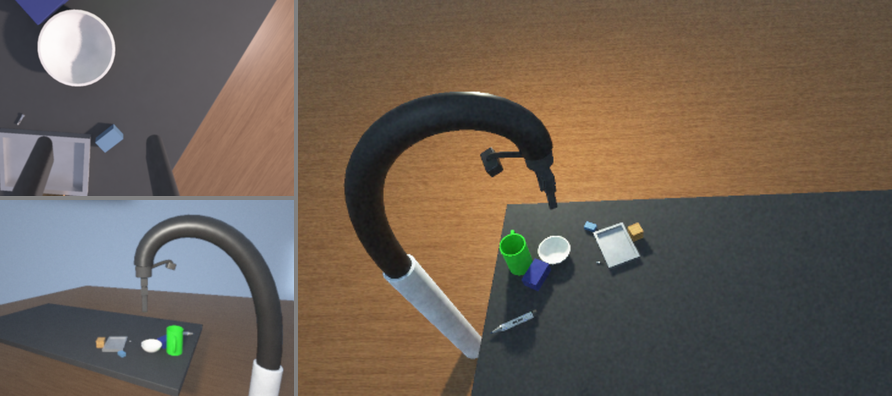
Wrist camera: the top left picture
Prompt: In your own frame, how far and which ways do you need to move to touch the bowl, in mm? Format: JSON Positive means right and up and forward.
Response: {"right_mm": -37, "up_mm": 22, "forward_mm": 198}

Prompt: Which is nearer to the fingertips of the gripper, the block at x=109, y=138 or the tray? Format: JSON
Response: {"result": "block"}

Prompt: How deep is the bolt relative to the fingertips, in the gripper's pointing direction, in mm? Format: JSON
Response: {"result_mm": 198}

Prompt: For the next grasp on the bolt, shift left or shift right? Format: JSON
Response: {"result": "left"}

